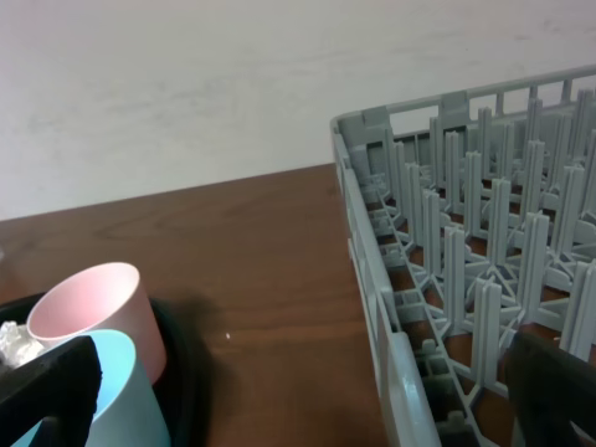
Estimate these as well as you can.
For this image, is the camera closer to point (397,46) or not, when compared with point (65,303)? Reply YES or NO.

NO.

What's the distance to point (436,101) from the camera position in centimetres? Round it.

46

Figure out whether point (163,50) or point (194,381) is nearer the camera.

point (194,381)

